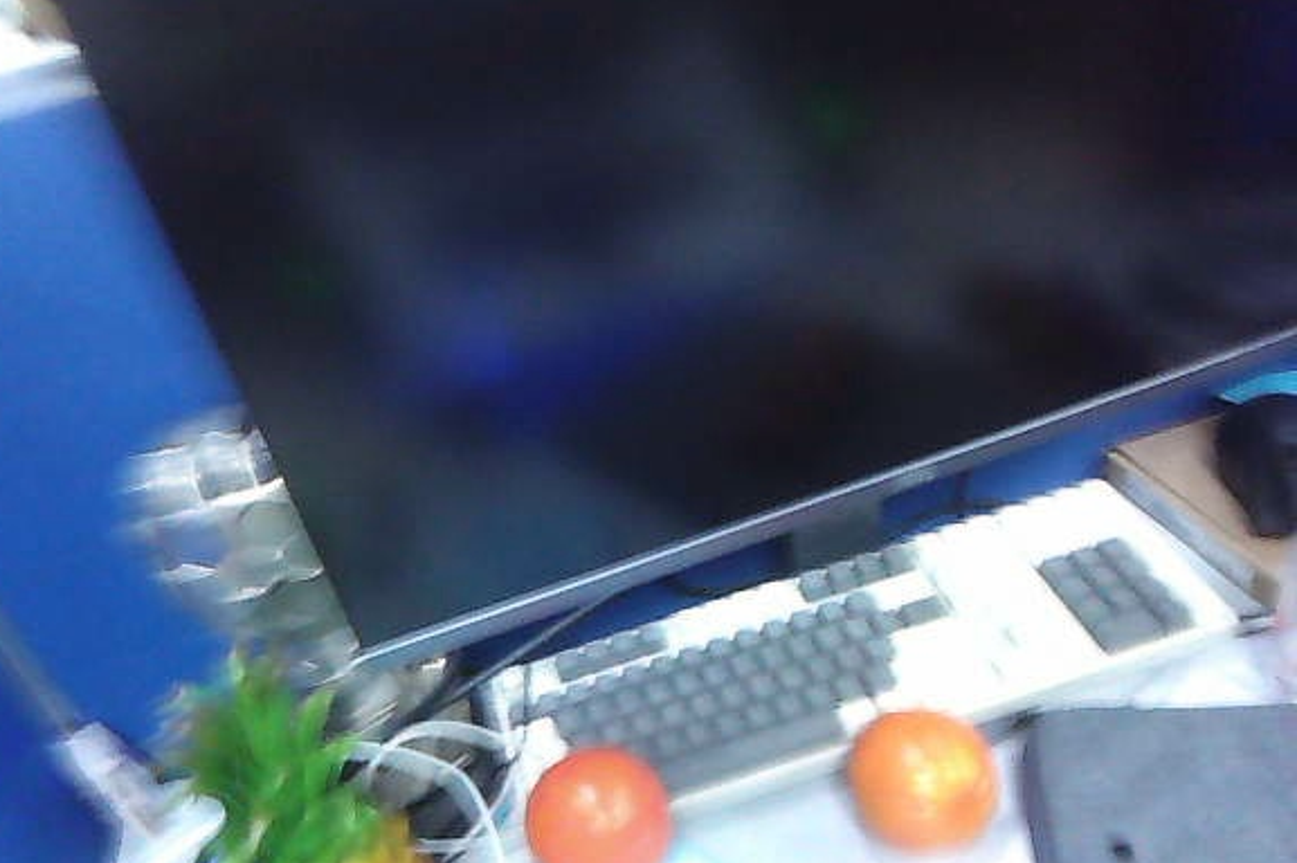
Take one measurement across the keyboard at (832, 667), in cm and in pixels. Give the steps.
Actual span ≈ 44.7 cm
Endpoints: (518, 768), (1191, 553)
Span in the image = sqrt((1191 - 518)^2 + (768 - 553)^2) = 707 px
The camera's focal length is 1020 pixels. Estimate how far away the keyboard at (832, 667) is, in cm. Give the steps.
Depth = focal length * actual span / span in the image = 1020 * 44.7 / 707 = 64.5 cm
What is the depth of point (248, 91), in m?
0.355
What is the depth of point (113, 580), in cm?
62.4
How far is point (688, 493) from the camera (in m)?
0.515
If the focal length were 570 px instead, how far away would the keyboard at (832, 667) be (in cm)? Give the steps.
Depth = focal length * actual span / span in the image = 570 * 44.7 / 707 = 36.0 cm
